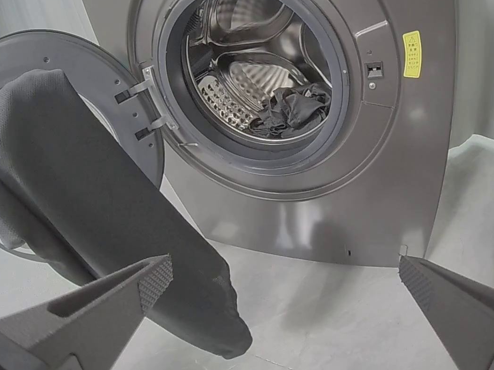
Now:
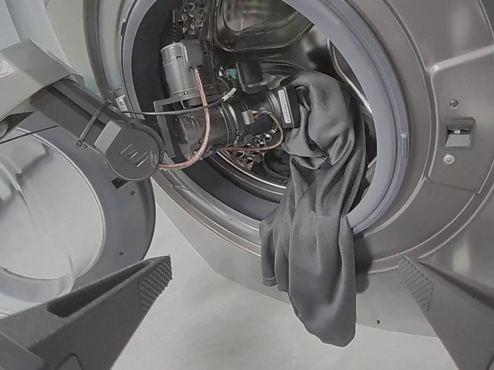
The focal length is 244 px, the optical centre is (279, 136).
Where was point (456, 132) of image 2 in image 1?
[373, 69]
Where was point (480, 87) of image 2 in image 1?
[381, 42]
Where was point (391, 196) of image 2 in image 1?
[343, 114]
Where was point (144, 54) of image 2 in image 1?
[175, 35]
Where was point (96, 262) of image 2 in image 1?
hidden
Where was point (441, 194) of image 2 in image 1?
[373, 111]
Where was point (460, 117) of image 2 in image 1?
[374, 59]
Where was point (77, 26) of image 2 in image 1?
[119, 12]
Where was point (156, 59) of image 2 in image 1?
[180, 41]
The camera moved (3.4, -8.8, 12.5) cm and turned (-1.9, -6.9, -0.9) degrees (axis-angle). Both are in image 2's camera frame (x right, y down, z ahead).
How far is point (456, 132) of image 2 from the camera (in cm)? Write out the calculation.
Match in image 1: (373, 69)
Lens distortion: too large to triangulate
Depth: about 14.0 cm
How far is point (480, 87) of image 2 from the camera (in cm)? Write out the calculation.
Match in image 1: (381, 42)
Lens distortion: too large to triangulate
Depth: about 11.7 cm
